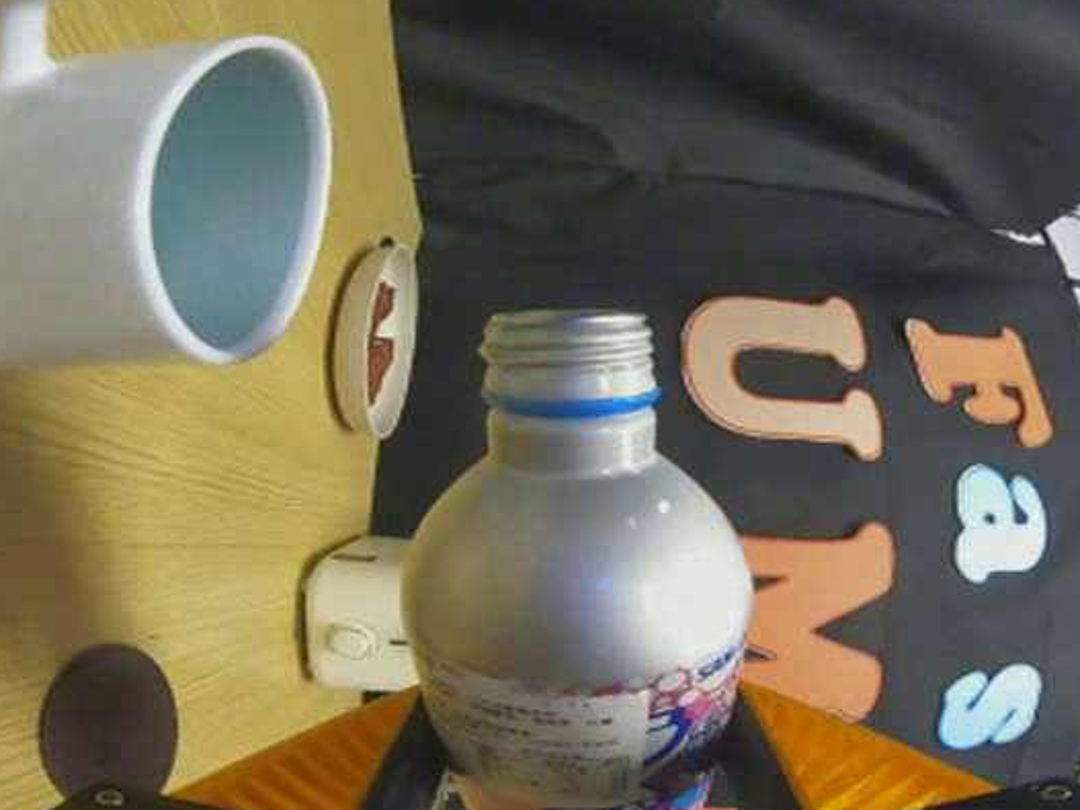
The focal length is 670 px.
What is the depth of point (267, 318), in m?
0.133
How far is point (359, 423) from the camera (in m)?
0.545
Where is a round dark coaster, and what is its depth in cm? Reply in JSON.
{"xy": [105, 720], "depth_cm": 20.3}
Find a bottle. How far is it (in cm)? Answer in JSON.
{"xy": [578, 591], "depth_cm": 10.0}
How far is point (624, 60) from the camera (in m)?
0.723
